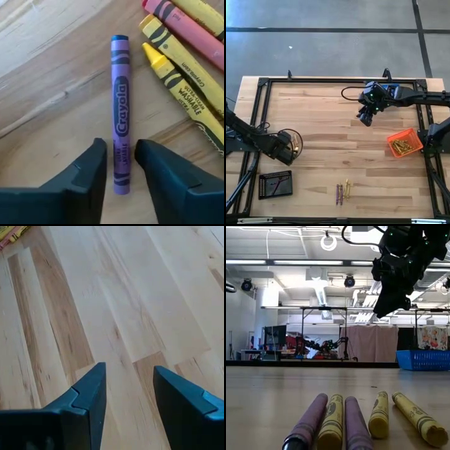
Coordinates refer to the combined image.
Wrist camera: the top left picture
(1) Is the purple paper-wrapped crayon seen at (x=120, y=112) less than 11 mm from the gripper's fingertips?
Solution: no
